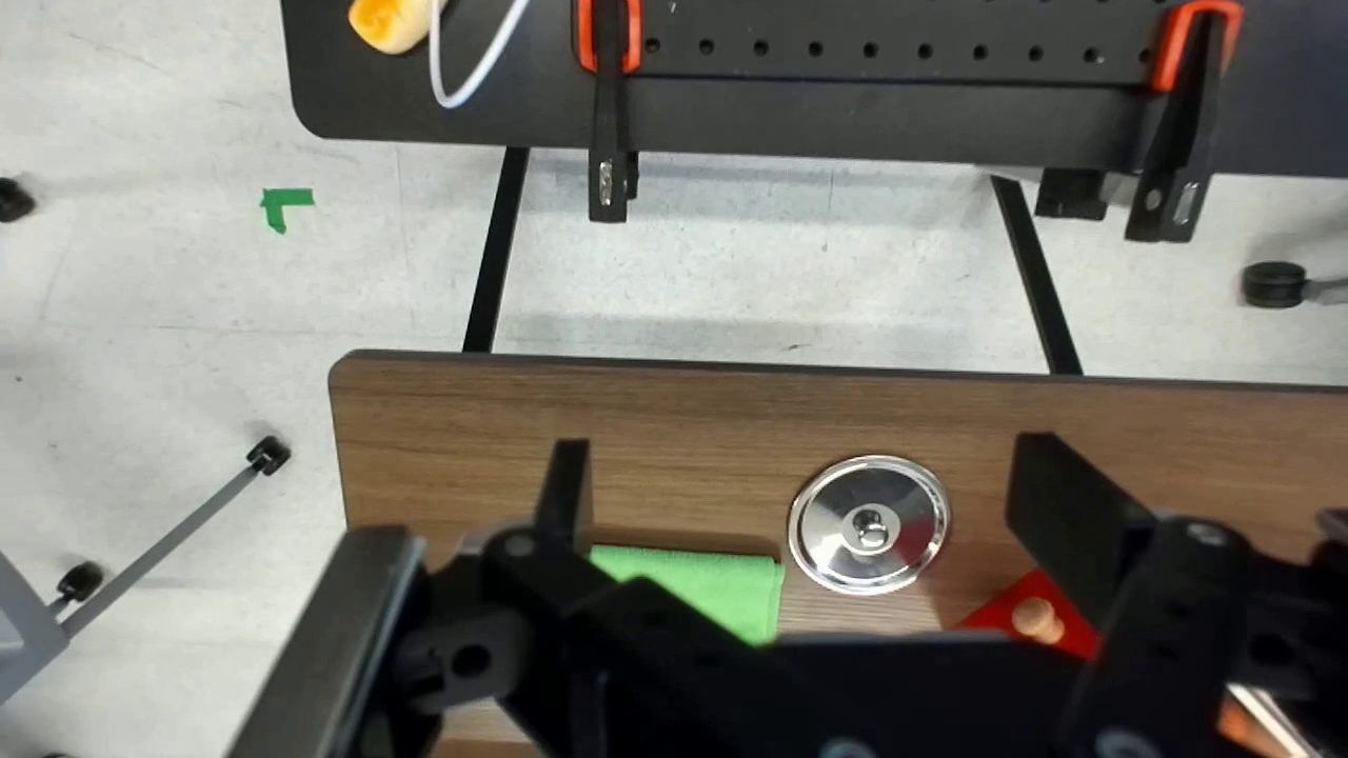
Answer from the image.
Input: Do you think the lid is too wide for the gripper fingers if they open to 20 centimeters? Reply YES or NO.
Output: NO.
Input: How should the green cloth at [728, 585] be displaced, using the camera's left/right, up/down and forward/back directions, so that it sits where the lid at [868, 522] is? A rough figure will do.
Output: 8 centimeters to the right, then 4 centimeters up, then 0 centimeters back.
